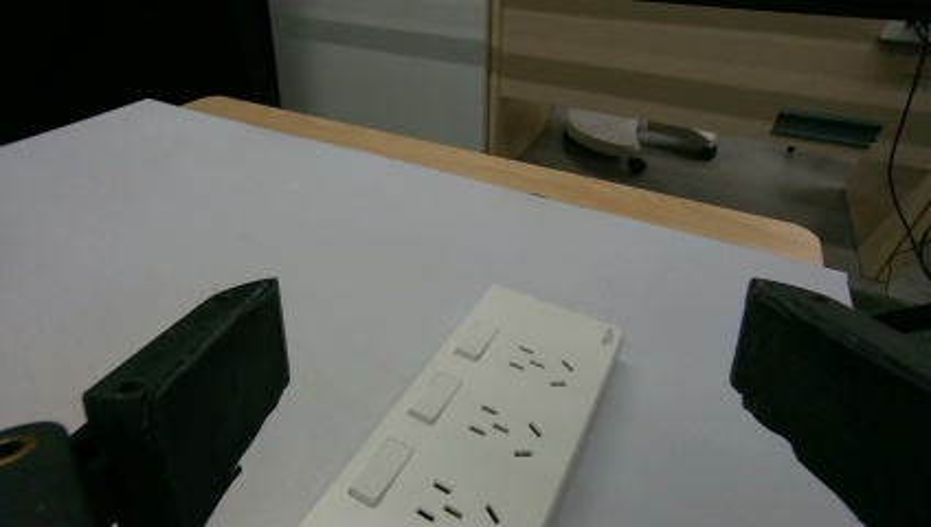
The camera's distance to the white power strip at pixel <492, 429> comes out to 22.0 cm.
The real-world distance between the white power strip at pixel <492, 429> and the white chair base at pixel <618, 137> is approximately 175.6 cm.
